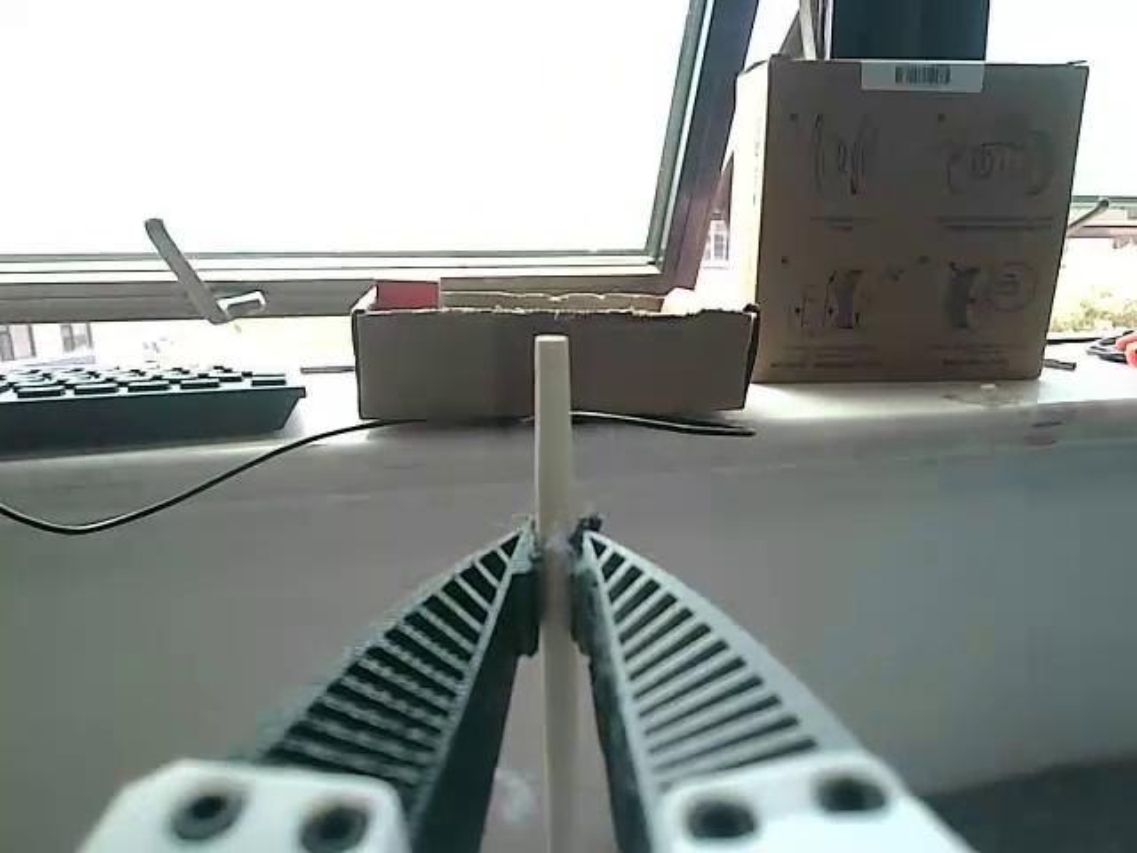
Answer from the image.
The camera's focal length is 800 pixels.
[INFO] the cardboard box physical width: 0.197 metres
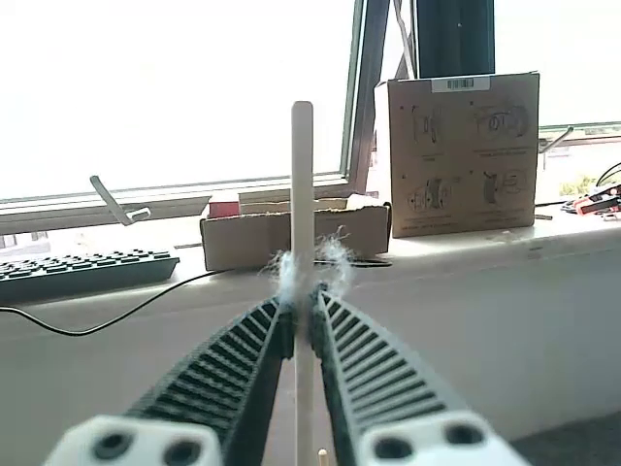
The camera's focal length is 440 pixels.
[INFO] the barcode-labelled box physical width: 0.183 metres
